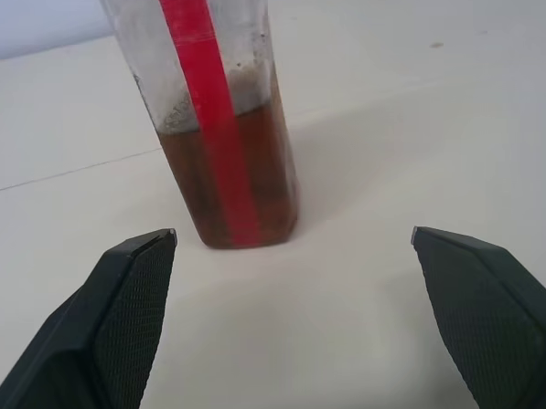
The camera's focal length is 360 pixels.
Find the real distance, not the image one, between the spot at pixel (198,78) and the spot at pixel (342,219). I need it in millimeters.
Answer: Taking depth into account, the spot at pixel (198,78) and the spot at pixel (342,219) are 85 mm apart.
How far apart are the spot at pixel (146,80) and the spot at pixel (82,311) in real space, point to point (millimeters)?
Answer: From the spot at pixel (146,80) to the spot at pixel (82,311) it is 86 mm.
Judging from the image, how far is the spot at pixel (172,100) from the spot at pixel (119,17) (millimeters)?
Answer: From the spot at pixel (172,100) to the spot at pixel (119,17) it is 29 mm.
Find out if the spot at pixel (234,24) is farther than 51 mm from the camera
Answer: Yes
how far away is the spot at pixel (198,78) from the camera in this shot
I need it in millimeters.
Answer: The distance between the lens and the spot at pixel (198,78) is 119 mm.
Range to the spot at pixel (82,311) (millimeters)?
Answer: Measured from the camera, the spot at pixel (82,311) is 62 mm away.
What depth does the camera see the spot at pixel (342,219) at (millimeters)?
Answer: Seen from the camera, the spot at pixel (342,219) lies at a depth of 162 mm.
